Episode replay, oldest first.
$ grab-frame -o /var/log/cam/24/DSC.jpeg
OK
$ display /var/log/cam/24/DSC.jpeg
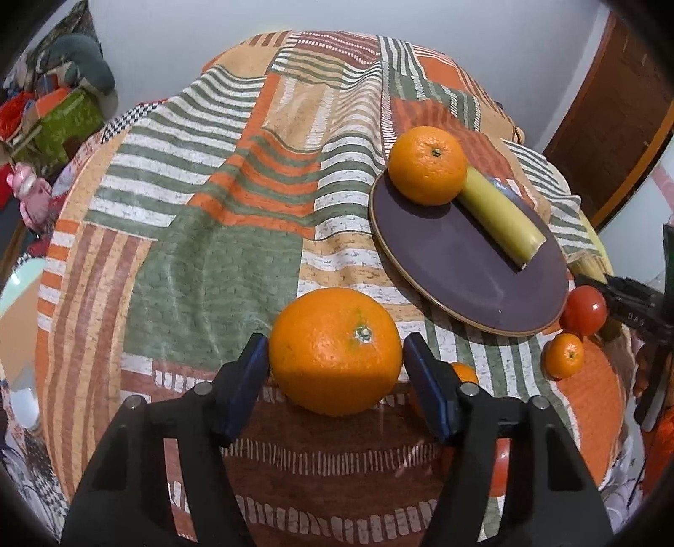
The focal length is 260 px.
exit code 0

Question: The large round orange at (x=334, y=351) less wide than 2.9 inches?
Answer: yes

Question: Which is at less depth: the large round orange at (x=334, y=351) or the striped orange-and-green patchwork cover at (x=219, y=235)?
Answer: large round orange

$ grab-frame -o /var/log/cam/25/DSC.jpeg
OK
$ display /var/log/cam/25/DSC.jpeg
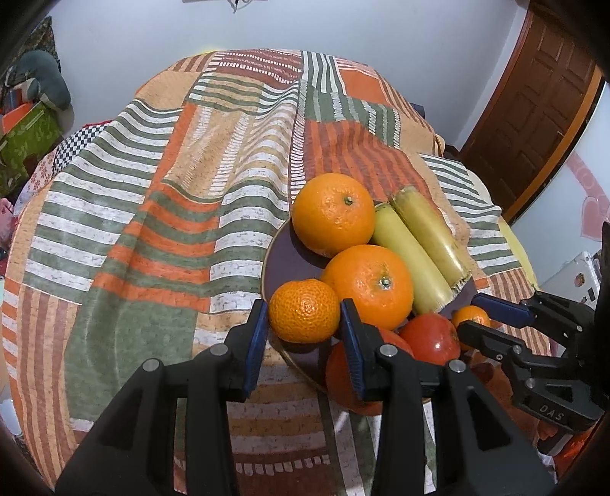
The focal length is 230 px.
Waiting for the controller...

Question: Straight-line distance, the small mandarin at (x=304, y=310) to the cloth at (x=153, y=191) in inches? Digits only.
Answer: 6.9

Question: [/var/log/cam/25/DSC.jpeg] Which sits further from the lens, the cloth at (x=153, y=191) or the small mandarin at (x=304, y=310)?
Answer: cloth

